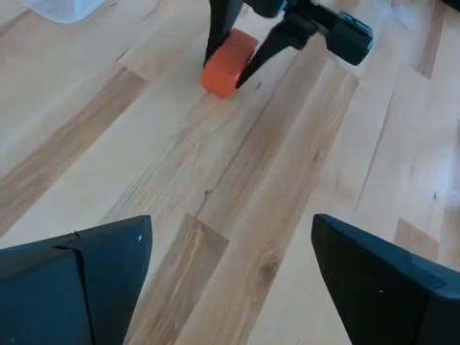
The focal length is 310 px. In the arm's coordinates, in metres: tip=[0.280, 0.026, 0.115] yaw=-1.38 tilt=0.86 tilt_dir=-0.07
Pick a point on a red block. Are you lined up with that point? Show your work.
Red block: at (223, 70)
Spot straight below the gripper: (168, 282)
Error right in the picture ~ 0.034 m
Error up in the picture ~ 0.180 m
Picture right, in the arm's axes = (cos(yaw), sin(yaw)) = (cos(-1.38), sin(-1.38)) = (0.190, -0.982)
Picture up, in the arm's axes = (-sin(yaw), cos(yaw)) = (0.982, 0.190)
Move = error right * picture right + error up * picture up = 0.034 * (0.190, -0.982) + 0.180 * (0.982, 0.190) = (0.183, 0.001) m
New position = tip + move = (0.280, 0.026) + (0.183, 0.001) = (0.463, 0.027) m
Length of the move = sqrt(0.183**2 + 0.001**2) = 0.183 m
Lined up (within 0.02 m)? 0.183 >= 0.02, so no
